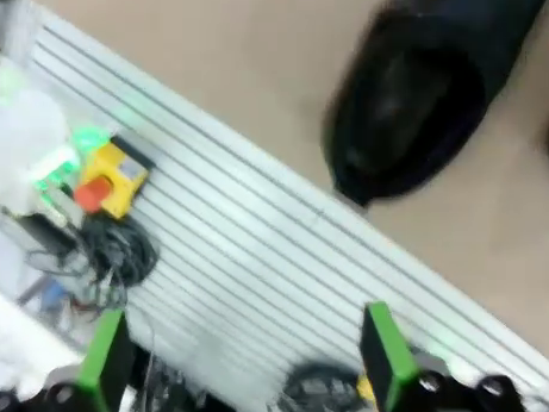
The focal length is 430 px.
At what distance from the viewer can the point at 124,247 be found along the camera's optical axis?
0.648 meters

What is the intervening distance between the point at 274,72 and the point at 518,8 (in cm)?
18.4

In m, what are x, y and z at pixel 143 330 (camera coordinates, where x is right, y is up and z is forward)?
(-0.250, -0.243, 0.788)

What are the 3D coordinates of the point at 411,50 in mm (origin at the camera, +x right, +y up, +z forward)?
(70, 77, 201)

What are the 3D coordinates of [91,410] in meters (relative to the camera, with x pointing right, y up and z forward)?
(-0.043, -0.049, 0.088)

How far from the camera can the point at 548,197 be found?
0.962ft

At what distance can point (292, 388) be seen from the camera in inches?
26.71

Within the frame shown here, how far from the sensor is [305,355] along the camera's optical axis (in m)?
0.675

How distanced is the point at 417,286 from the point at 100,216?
0.469 metres

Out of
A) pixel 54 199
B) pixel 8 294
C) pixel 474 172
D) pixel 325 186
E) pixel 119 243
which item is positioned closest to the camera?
pixel 474 172

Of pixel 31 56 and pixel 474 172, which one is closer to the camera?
pixel 474 172

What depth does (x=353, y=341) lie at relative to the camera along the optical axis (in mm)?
624

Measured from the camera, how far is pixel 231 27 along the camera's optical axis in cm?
30.8

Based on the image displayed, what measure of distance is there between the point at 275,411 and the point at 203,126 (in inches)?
22.54

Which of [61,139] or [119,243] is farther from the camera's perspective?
[119,243]

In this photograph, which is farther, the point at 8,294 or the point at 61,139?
the point at 8,294

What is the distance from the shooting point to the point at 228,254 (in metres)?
0.614

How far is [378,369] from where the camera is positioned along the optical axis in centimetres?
11.6

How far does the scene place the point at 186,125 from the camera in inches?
20.76

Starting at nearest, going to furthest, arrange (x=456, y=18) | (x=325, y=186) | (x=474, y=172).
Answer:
(x=456, y=18) < (x=474, y=172) < (x=325, y=186)

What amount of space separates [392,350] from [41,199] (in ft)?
1.960

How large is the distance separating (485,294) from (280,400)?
46.6 cm

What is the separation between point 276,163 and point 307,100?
0.198 m
